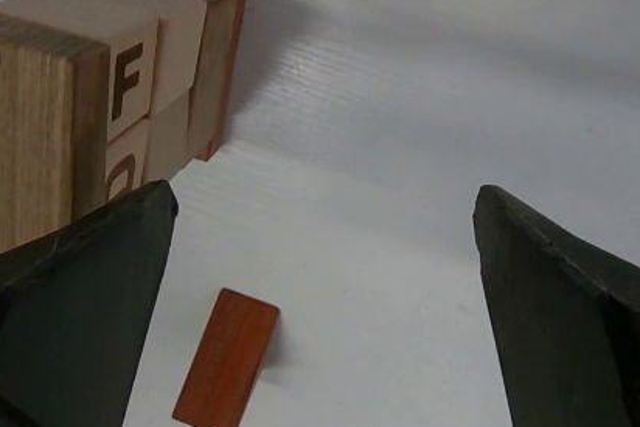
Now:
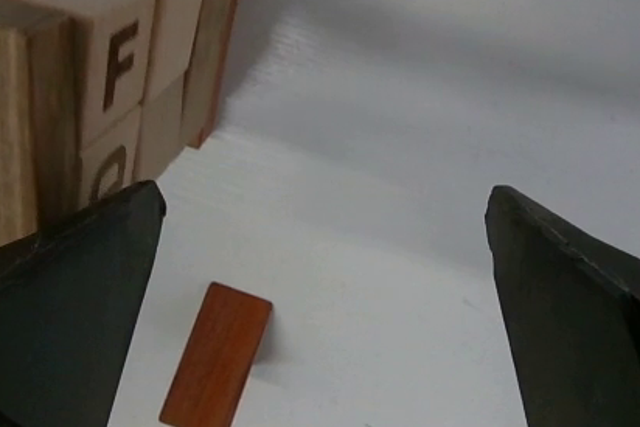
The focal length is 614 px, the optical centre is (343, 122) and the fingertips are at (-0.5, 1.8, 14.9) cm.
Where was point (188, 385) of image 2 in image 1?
[200, 385]
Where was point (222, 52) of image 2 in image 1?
[228, 73]
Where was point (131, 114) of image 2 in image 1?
[138, 125]
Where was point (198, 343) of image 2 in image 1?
[209, 346]
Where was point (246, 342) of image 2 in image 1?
[254, 345]
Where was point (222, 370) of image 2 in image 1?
[231, 371]
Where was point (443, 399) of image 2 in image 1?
[442, 403]
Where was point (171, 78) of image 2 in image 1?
[176, 95]
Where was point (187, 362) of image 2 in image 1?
[198, 363]
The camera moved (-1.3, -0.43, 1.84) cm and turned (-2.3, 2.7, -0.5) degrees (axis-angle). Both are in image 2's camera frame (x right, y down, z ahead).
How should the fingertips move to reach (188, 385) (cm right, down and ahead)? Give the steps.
Match in image 1: (200, 385)
Lens distortion: small
With the camera's turn undone = (200, 385) rotated by (2.3, -2.7, 0.5) degrees = (170, 358)
Parallax in y = 358 - 385 = -27 px
Pixels from centre = 358 - 122 = 236 px
Depth = (focal length * move down - pixels from centre * move ahead) / parallax = (614 * (-0.43) - 236 * 1.84) / (-27) = (-264.02 - 434.24) / (-27) = -698.26 / (-27) = 25.9 cm
Right of the camera = (x - centre x) * depth / focal length = (188 - 343) * 25.9 / 614 = -6.5 cm
Down from the camera = (y - centre y) * depth / focal length = (385 - 122) * 25.9 / 614 = 11.1 cm
Offset = (right, down, depth) - fingertips = (-6.5, 11.1, 25.9) - (-0.5, 1.8, 14.9) = (-6.0, 9.3, 11.0) cm
Between the fingers? no
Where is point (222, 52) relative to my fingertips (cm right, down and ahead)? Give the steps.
Match in image 1: (228, 73)
Lens distortion: small
With the camera's turn undone = (228, 73) rotated by (2.3, -2.7, 0.5) degrees = (198, 46)
Parallax in x = 198 - 222 = -24 px
Pixels from centre = 198 - 343 = -145 px
Depth = (focal length * move right - pixels from centre * move ahead) / parallax = (614 * (-1.3) - (-145) * 1.84) / (-24) = (-798.2 - (-266.8)) / (-24) = -531.4 / (-24) = 22.1 cm
Right of the camera = (x - centre x) * depth / focal length = (222 - 343) * 22.1 / 614 = -4.4 cm
Down from the camera = (y - centre y) * depth / focal length = (52 - 122) * 22.1 / 614 = -2.5 cm
Offset = (right, down, depth) - fingertips = (-4.4, -2.5, 22.1) - (-0.5, 1.8, 14.9) = (-3.9, -4.3, 7.2) cm
Between the fingers? no
